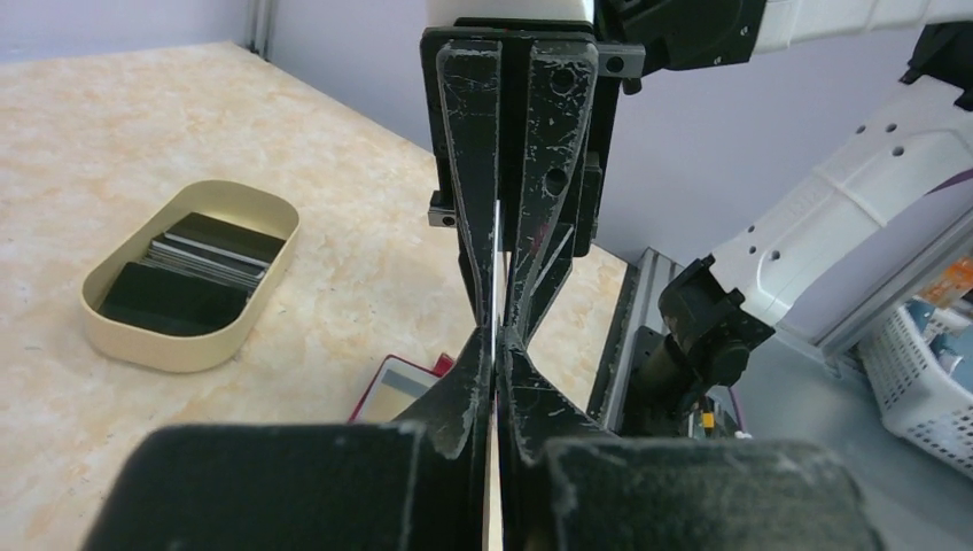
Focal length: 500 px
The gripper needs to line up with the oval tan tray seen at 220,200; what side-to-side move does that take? left by 251 mm
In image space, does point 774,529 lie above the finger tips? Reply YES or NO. NO
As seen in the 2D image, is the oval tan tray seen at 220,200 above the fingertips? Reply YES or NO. YES
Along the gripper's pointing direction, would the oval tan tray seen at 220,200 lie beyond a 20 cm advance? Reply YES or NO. YES
